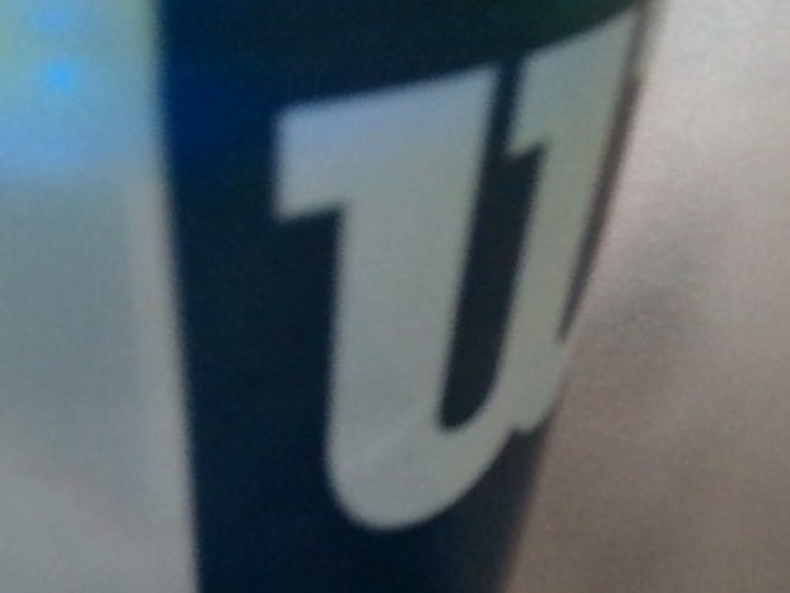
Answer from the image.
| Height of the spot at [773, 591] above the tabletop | 0.000 meters |
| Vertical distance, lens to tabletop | 0.208 meters |
